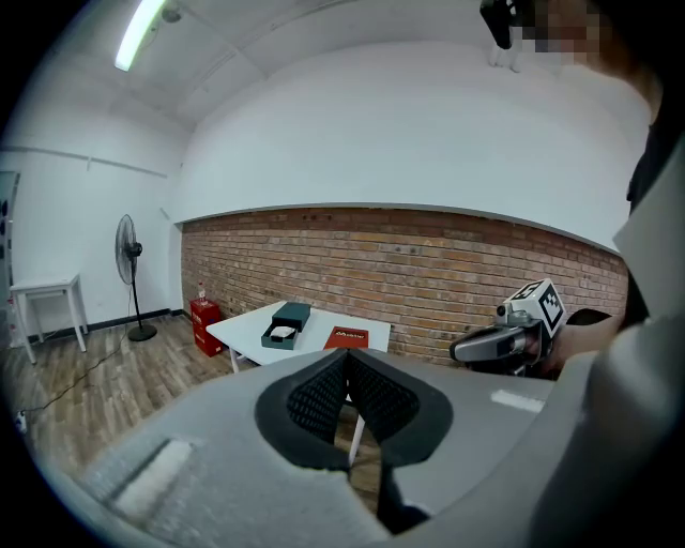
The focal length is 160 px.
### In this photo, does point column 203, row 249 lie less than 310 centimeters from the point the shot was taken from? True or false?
true

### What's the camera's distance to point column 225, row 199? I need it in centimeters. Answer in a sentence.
It's 117.1 centimeters away.

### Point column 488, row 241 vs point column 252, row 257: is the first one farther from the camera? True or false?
false

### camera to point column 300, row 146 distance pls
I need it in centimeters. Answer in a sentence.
It's roughly 90.4 centimeters from the lens.

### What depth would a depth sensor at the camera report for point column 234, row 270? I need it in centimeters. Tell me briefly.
135.7 centimeters or so.

